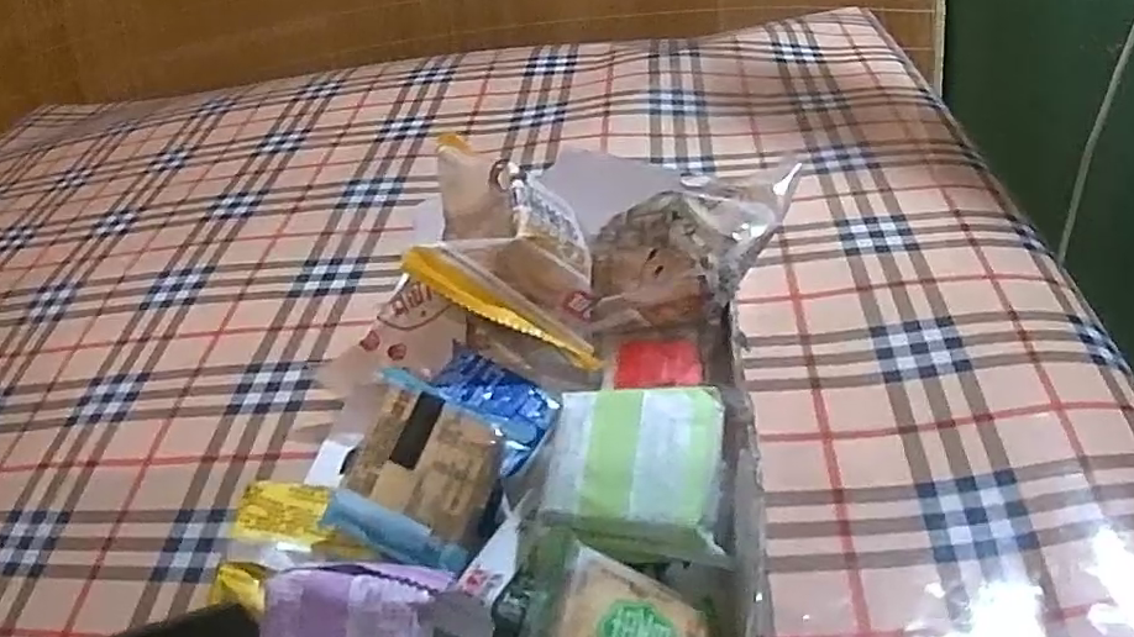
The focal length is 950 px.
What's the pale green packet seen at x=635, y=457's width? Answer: approx. 5.4 centimeters
